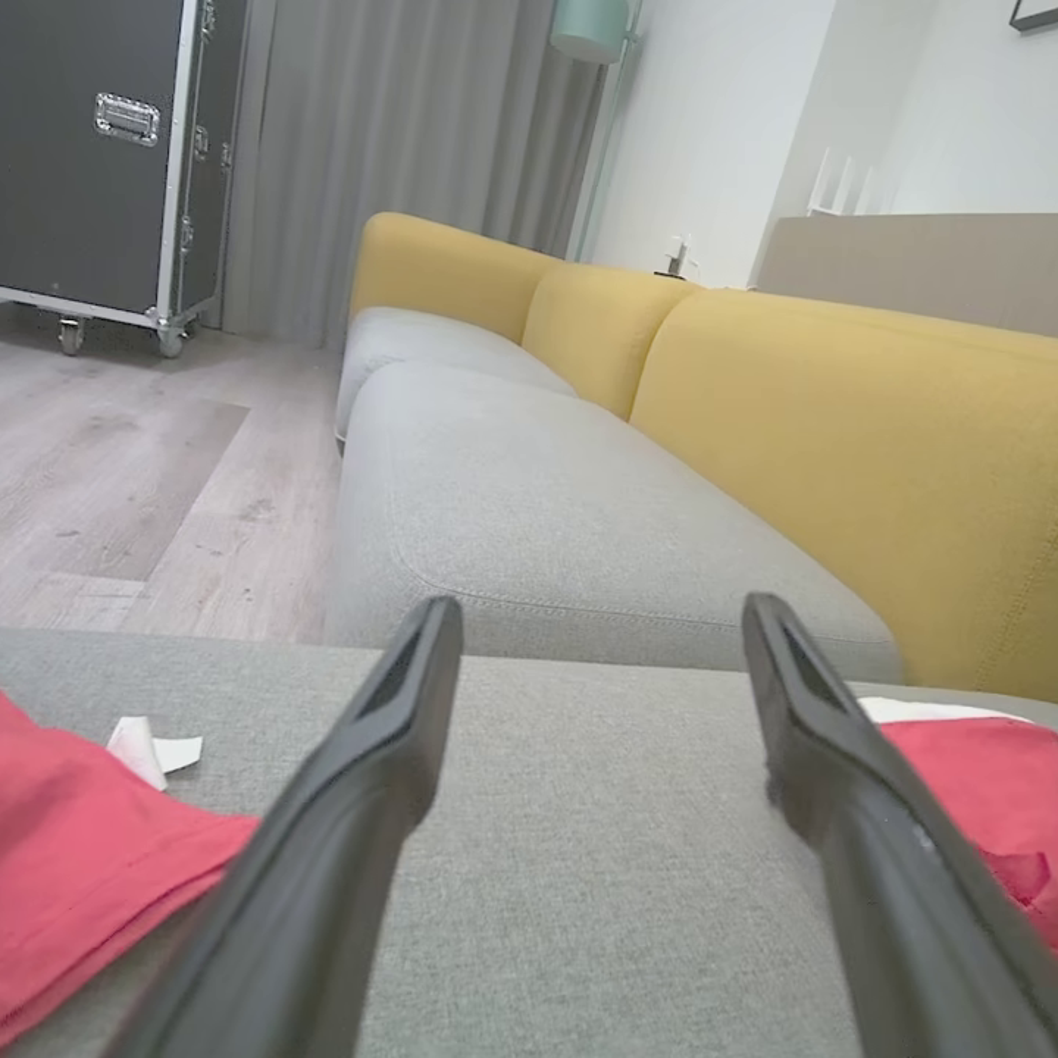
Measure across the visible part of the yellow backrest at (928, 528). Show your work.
True span: about 41.4 cm
Edge pixels: (903, 654), (970, 324)
Span in pixels = sqrt((970 - 903)^2 + (654 - 324)^2) = 337 px
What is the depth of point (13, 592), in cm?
96.3
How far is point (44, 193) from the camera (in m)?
1.921
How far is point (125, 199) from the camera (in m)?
1.987
